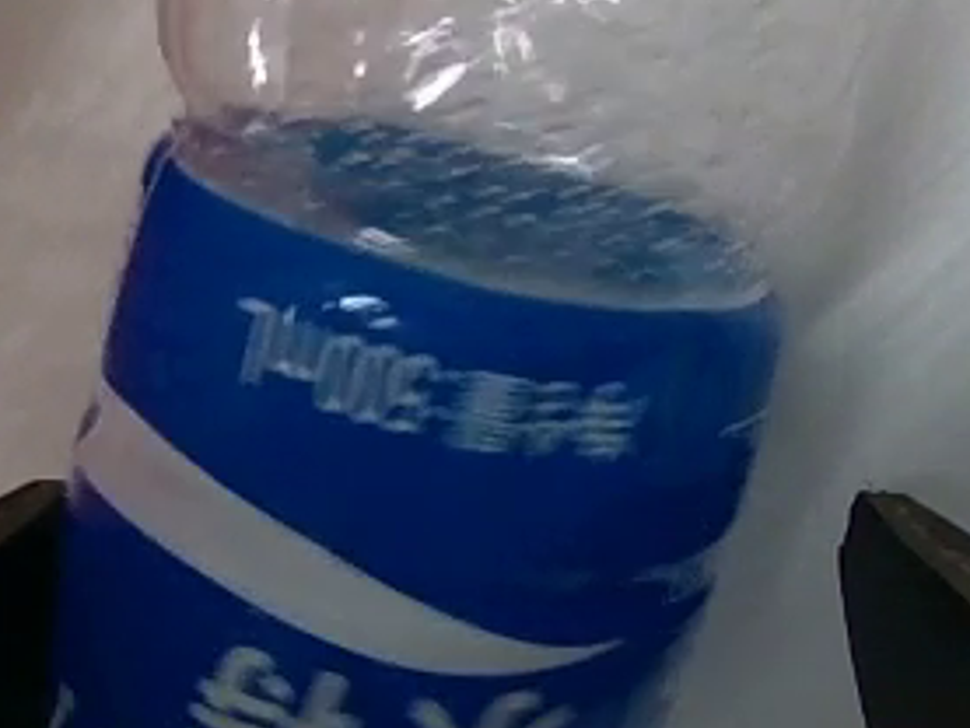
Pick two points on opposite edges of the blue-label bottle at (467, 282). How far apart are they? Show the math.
Physical size ~ 5.6 cm
Opposite edges: (142, 210), (778, 351)
Size in the image = sqrt((778 - 142)**2 + (351 - 210)**2) = 651 px
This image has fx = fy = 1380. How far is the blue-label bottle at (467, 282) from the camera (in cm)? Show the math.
Distance = focal length * physical size / size in the image = 1380 * 5.6 / 651 = 11.9 cm
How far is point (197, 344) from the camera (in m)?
0.107
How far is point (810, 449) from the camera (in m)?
0.157
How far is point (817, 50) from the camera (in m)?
0.148
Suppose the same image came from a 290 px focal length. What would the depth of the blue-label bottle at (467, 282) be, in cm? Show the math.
Distance = focal length * physical size / size in the image = 290 * 5.6 / 651 = 2.5 cm
